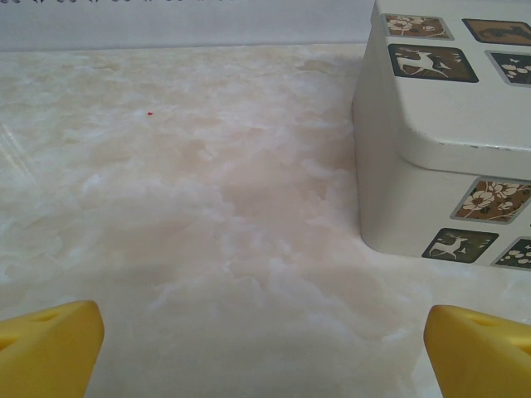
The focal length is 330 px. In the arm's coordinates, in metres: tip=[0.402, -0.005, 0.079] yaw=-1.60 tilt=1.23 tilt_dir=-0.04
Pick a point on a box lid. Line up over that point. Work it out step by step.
Box lid: at (460, 126)
Spot straight below the gripper: (255, 387)
Gap right in the image ≈ 0.079 m
Gap up in the image ≈ 0.073 m
Image right, in the arm's axes = (cos(yaw), sin(yaw)) = (cos(-1.60), sin(-1.60)) = (-0.029, -1.000)
Image up, in the arm's axes = (-sin(yaw), cos(yaw)) = (1.000, -0.029)
Move = gap right × image right + gap up × image up = 0.079 × (-0.029, -1.000) + 0.073 × (1.000, -0.029) = (0.071, -0.081) m
Goal = tip + move = (0.402, -0.005) + (0.071, -0.081) = (0.473, -0.086) m
Length of the move = √(0.071² + (-0.081)²) = 0.108 m
Lined up to begin with (within 0.02 m)? 0.108 ≥ 0.02, so no
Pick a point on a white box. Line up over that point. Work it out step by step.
White box: at (443, 114)
Spot straight below the gripper: (255, 387)
Gap right in the image ≈ 0.076 m
Gap up in the image ≈ 0.081 m
Image right, in the arm's axes = (cos(yaw), sin(yaw)) = (cos(-1.60), sin(-1.60)) = (-0.029, -1.000)
Image up, in the arm's axes = (-sin(yaw), cos(yaw)) = (1.000, -0.029)
Move = gap right × image right + gap up × image up = 0.076 × (-0.029, -1.000) + 0.081 × (1.000, -0.029) = (0.079, -0.078) m
Goal = tip + move = (0.402, -0.005) + (0.079, -0.078) = (0.481, -0.083) m
Length of the move = √(0.079² + (-0.078)²) = 0.111 m
Lined up to begin with (within 0.02 m)? 0.111 ≥ 0.02, so no
